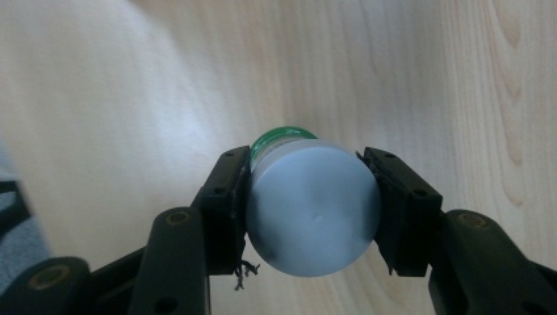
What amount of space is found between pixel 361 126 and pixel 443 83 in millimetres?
62

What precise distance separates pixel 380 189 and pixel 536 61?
195 mm

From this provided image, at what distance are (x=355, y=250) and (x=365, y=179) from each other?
0.85 inches

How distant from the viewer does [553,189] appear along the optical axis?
215 millimetres

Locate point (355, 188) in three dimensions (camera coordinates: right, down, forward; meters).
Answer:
(0.023, 0.009, 0.083)

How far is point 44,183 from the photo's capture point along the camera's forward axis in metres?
0.198

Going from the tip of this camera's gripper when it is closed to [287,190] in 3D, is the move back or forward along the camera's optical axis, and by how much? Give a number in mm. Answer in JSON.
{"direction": "back", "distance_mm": 31}

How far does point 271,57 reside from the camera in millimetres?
186

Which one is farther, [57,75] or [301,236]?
[57,75]

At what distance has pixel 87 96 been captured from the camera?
0.613 ft

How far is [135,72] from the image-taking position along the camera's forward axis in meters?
0.185

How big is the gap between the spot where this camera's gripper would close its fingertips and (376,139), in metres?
0.109

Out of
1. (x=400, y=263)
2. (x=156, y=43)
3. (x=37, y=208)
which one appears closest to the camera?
(x=400, y=263)

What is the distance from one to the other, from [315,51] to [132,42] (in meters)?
0.118

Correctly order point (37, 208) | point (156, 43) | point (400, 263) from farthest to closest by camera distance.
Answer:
point (37, 208)
point (156, 43)
point (400, 263)

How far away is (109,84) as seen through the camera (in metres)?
0.186

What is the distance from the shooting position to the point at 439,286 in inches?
2.71

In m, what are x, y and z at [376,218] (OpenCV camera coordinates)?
(0.030, 0.018, 0.086)

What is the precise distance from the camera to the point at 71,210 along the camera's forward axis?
20.3 cm

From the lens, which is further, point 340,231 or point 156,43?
point 156,43

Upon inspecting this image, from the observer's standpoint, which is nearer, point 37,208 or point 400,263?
point 400,263

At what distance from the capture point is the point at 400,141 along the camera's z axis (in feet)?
0.661

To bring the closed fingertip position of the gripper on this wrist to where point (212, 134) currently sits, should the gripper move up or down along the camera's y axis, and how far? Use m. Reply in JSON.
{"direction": "up", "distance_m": 0.022}

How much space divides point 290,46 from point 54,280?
0.170 m

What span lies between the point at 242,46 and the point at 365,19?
0.267 ft

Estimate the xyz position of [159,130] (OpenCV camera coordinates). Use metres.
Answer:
(-0.080, -0.018, 0.194)

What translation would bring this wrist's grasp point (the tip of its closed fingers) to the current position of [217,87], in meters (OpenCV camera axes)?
(-0.049, -0.053, 0.076)
